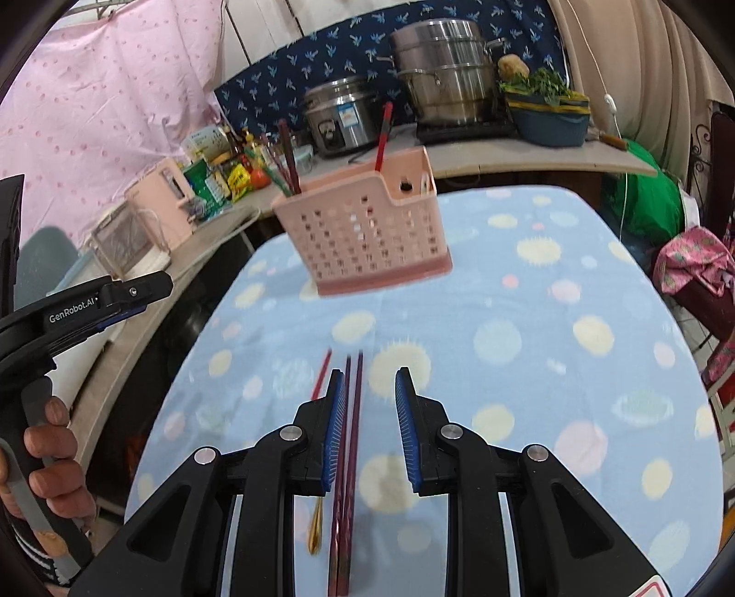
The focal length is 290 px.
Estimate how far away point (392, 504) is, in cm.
18.0
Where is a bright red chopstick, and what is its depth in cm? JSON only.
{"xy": [379, 158], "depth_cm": 29.6}
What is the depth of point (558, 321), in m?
0.24
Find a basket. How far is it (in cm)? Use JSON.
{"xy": [356, 224], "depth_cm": 31.0}
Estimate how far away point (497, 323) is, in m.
0.26
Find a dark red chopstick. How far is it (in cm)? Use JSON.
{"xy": [348, 510], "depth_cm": 18.3}
